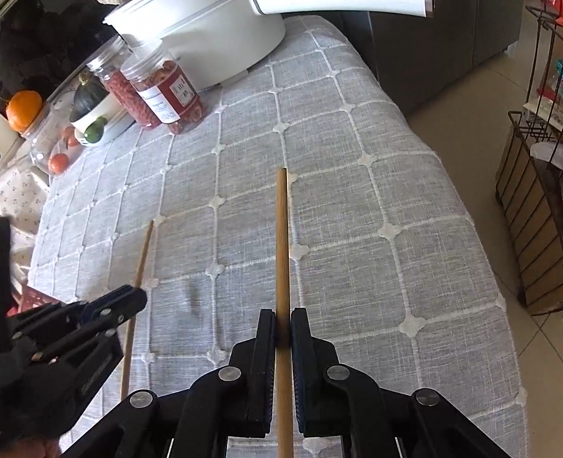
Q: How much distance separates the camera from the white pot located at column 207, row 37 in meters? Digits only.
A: 0.283
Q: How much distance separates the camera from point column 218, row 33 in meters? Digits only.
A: 0.285
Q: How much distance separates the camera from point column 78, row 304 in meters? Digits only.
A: 0.172
